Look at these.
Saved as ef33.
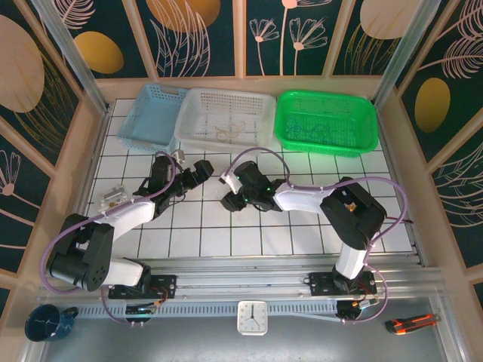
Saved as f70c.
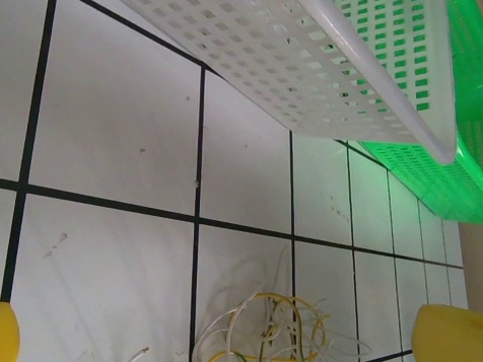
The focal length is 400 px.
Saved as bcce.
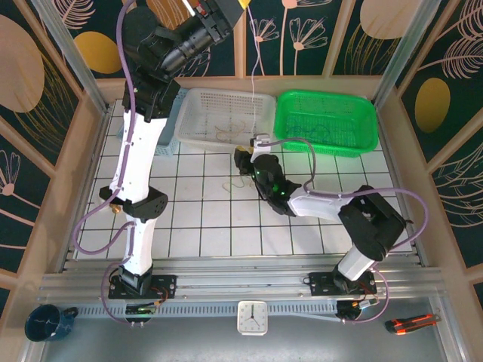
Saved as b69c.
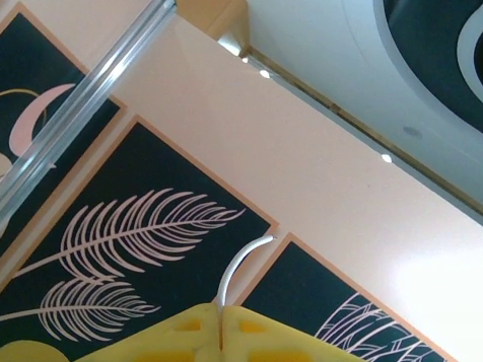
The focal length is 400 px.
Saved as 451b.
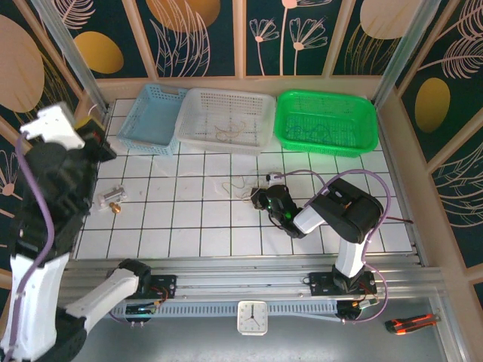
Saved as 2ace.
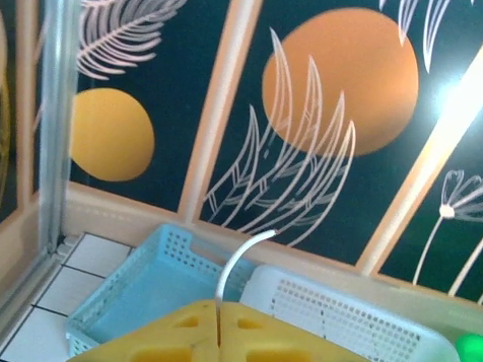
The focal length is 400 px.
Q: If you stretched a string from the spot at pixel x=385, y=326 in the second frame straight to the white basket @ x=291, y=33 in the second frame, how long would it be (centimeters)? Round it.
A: 33 cm
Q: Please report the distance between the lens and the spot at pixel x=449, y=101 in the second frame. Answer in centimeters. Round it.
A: 29 cm
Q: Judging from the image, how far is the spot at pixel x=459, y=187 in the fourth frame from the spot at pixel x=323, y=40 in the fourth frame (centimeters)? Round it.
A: 168 cm
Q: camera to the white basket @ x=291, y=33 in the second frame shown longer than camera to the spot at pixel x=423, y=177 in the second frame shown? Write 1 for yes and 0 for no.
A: 0
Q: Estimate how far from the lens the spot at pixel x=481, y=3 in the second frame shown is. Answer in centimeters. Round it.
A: 65 cm
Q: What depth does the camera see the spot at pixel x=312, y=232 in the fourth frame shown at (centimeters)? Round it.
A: 69 cm
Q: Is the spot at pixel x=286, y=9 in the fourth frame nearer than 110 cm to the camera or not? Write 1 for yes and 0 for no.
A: 0
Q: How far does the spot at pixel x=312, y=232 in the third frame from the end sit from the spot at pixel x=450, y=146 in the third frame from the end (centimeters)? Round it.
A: 260 cm
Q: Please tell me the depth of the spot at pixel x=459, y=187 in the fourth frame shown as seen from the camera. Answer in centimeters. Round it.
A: 337 cm
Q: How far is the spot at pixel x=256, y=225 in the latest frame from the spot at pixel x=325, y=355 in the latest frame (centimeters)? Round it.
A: 68 cm
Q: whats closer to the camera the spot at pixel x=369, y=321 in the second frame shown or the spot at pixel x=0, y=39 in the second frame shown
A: the spot at pixel x=0, y=39 in the second frame shown
